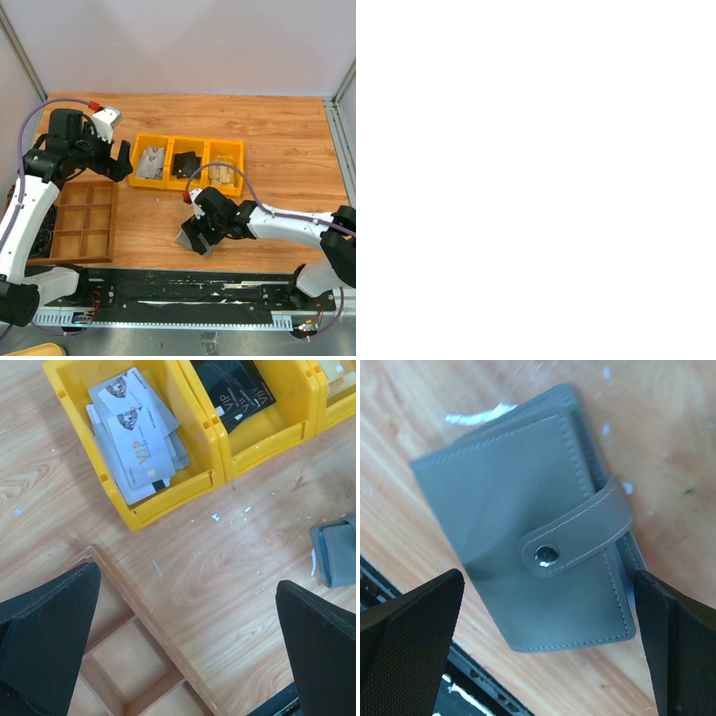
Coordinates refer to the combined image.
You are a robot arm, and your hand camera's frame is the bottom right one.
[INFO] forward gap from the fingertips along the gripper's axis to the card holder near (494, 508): 1.1 centimetres
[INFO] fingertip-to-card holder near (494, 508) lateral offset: 2.1 centimetres left
